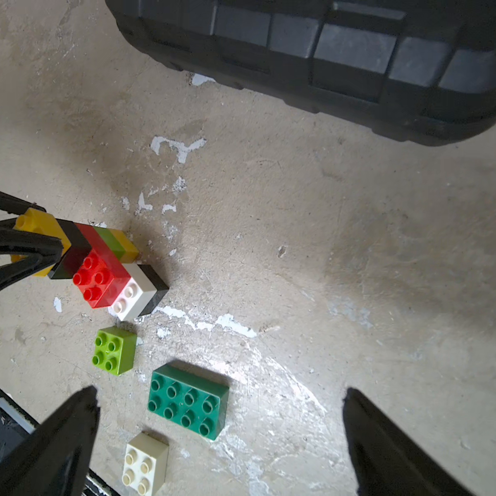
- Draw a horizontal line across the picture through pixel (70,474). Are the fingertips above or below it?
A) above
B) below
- A) above
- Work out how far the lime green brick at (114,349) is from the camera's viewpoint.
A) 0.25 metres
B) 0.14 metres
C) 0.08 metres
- A) 0.25 metres
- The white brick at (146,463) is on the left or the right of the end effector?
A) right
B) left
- B) left
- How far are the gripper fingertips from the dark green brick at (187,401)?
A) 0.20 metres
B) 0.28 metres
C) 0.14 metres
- C) 0.14 metres
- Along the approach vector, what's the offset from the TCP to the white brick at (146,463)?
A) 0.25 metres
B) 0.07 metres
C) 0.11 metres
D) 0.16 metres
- B) 0.07 metres
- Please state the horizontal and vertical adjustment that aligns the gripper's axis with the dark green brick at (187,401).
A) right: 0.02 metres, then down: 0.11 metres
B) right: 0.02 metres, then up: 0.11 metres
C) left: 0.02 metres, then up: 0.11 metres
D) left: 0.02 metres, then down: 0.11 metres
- D) left: 0.02 metres, then down: 0.11 metres
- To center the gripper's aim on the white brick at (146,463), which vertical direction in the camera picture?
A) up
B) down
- B) down
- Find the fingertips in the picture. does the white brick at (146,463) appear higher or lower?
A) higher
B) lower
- B) lower
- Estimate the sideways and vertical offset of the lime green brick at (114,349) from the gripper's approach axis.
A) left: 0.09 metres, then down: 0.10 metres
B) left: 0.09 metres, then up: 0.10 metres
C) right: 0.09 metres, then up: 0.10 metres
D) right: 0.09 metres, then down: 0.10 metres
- A) left: 0.09 metres, then down: 0.10 metres
